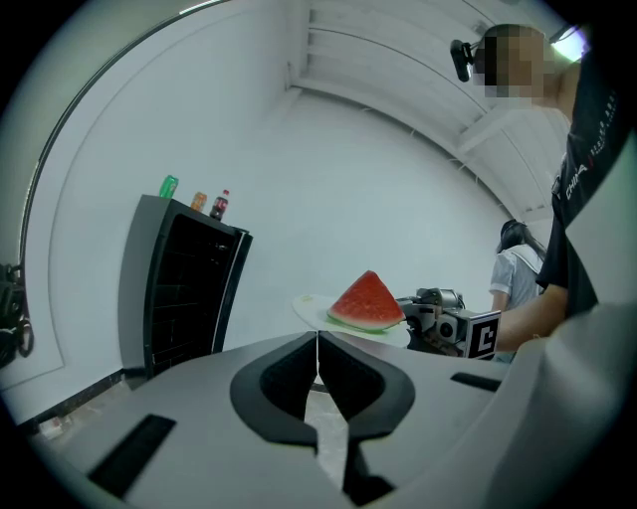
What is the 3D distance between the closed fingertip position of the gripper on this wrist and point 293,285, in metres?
1.01

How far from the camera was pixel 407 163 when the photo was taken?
1283mm

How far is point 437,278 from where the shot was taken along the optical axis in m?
1.22

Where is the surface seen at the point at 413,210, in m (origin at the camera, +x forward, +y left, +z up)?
(1.240, -0.886, 0.415)

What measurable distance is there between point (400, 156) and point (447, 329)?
172.1 centimetres

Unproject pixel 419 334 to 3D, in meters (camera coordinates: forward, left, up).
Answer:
(0.204, -0.167, -0.133)

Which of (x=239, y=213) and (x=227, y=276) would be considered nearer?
(x=227, y=276)

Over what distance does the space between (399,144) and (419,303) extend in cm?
181.6

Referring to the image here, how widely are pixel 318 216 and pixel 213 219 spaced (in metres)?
0.76

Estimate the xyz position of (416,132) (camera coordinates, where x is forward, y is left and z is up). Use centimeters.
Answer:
(133.0, -118.7, 148.6)

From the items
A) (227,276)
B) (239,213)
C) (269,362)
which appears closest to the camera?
(269,362)

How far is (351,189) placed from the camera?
1188 millimetres

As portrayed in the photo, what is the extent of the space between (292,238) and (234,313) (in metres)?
0.74

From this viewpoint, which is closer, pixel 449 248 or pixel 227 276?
pixel 227 276

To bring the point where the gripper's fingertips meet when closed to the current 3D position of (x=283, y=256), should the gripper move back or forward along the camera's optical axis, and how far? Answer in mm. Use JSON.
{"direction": "forward", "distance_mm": 982}

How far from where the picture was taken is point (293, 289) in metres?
1.08

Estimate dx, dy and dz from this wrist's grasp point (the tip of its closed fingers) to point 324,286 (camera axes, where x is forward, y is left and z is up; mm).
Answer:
(999, -38, -190)

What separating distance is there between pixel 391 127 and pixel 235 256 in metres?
2.02

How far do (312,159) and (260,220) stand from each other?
2.254 ft

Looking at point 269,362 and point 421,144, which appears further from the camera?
point 421,144

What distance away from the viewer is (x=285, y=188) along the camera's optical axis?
112.4cm

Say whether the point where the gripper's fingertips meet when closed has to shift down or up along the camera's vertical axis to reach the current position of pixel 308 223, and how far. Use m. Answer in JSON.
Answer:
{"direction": "up", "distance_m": 0.293}

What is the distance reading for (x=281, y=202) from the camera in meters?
1.11

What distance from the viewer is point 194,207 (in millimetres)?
624

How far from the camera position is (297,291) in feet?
3.56

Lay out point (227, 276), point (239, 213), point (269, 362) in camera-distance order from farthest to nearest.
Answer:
point (239, 213)
point (227, 276)
point (269, 362)

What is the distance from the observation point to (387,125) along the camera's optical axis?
1.31 m
